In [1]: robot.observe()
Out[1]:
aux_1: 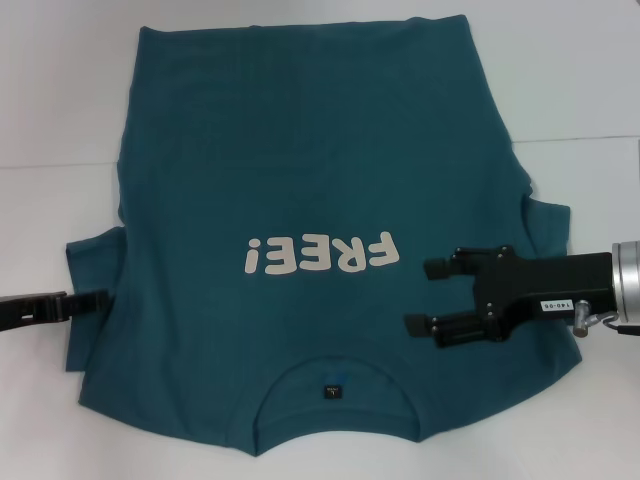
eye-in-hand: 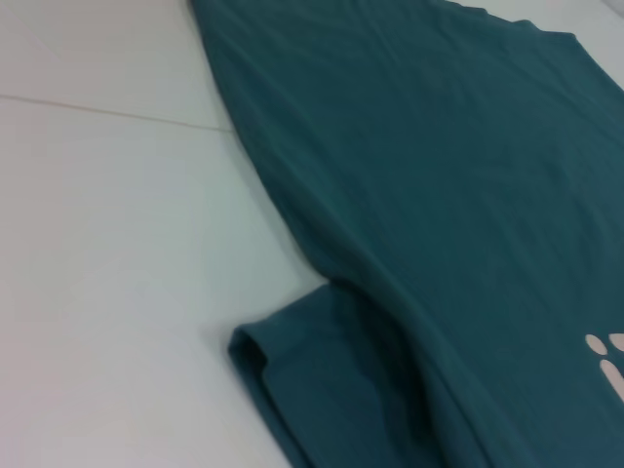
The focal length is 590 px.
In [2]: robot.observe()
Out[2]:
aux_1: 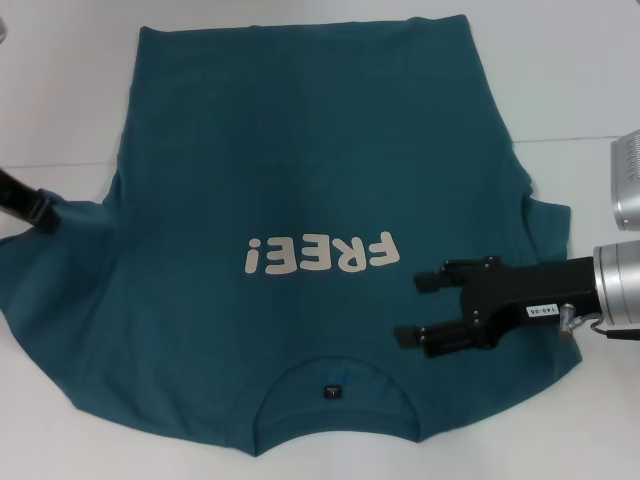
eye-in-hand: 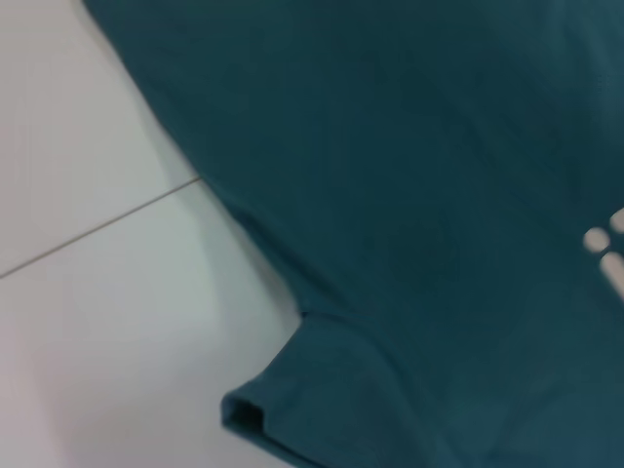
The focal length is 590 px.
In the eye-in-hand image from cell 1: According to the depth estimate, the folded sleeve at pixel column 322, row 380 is 9.8 inches from the camera.
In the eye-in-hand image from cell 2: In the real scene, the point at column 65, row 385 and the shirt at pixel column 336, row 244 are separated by 6.5 inches, point to point.
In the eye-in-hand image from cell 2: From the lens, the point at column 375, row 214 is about 13.8 inches away.
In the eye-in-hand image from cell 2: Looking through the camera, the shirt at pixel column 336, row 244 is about 13.5 inches away.
